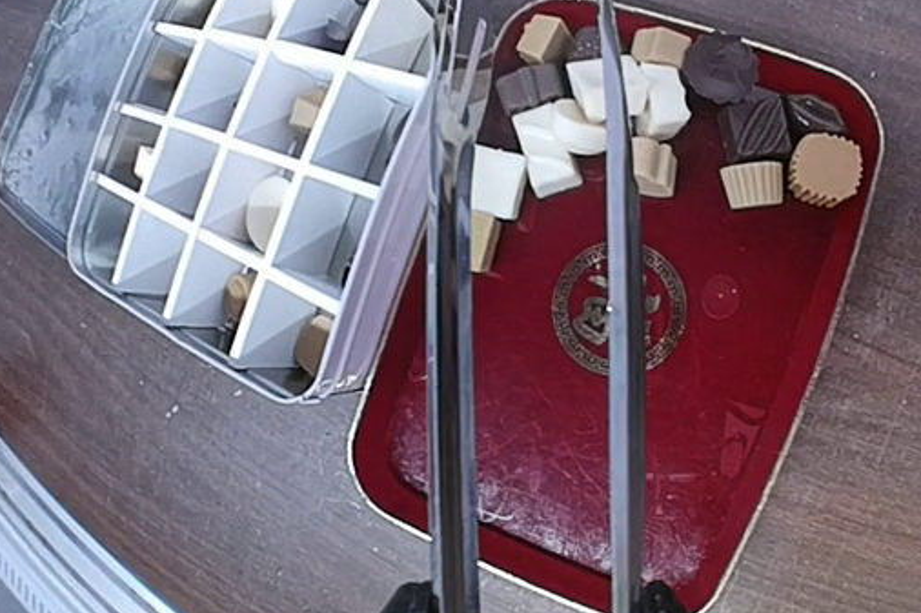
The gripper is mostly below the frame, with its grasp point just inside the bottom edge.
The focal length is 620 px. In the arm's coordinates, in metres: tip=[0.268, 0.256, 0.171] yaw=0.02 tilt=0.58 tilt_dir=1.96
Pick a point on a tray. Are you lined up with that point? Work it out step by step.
Tray: pixel (747, 282)
Spot straight below the gripper: (624, 455)
Gap right in the picture ≈ 0.052 m
Gap up in the picture ≈ 0.069 m
Picture right, in the arm's axes = (cos(yaw), sin(yaw)) = (cos(0.02), sin(0.02)) = (1.000, 0.020)
Picture up, in the arm's axes = (-sin(yaw), cos(yaw)) = (-0.020, 1.000)
Move = gap right × picture right + gap up × picture up = 0.052 × (1.000, 0.020) + 0.069 × (-0.020, 1.000) = (0.051, 0.070) m
Goal = tip + move = (0.268, 0.256) + (0.051, 0.070) = (0.319, 0.326) m
Distance to move = √(0.051² + 0.070²) = 0.087 m
Lined up (within 0.02 m)? 0.087 ≥ 0.02, so no
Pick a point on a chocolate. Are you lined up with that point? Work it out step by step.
Chocolate: pixel (719, 70)
Spot straight below the gripper: (624, 455)
Gap right in the picture ≈ 0.047 m
Gap up in the picture ≈ 0.150 m
Picture right, in the arm's axes = (cos(yaw), sin(yaw)) = (cos(0.02), sin(0.02)) = (1.000, 0.020)
Picture up, in the arm's axes = (-sin(yaw), cos(yaw)) = (-0.020, 1.000)
Move = gap right × picture right + gap up × picture up = 0.047 × (1.000, 0.020) + 0.150 × (-0.020, 1.000) = (0.044, 0.151) m
Goal = tip + move = (0.268, 0.256) + (0.044, 0.151) = (0.312, 0.407) m
Distance to move = √(0.044² + 0.151²) = 0.157 m
Lined up (within 0.02 m)? 0.157 ≥ 0.02, so no
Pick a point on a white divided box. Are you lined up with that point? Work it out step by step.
White divided box: pixel (206, 111)
Spot straight below the gripper: (624, 455)
Gap right in the picture ≈ -0.191 m
Gap up in the picture ≈ 0.161 m
Picture right, in the arm's axes = (cos(yaw), sin(yaw)) = (cos(0.02), sin(0.02)) = (1.000, 0.020)
Picture up, in the arm's axes = (-sin(yaw), cos(yaw)) = (-0.020, 1.000)
Move = gap right × picture right + gap up × picture up = -0.191 × (1.000, 0.020) + 0.161 × (-0.020, 1.000) = (-0.194, 0.157) m
Goal = tip + move = (0.268, 0.256) + (-0.194, 0.157) = (0.074, 0.413) m
Distance to move = √((-0.194)² + 0.157²) = 0.250 m
Lined up (within 0.02 m)? 0.250 ≥ 0.02, so no
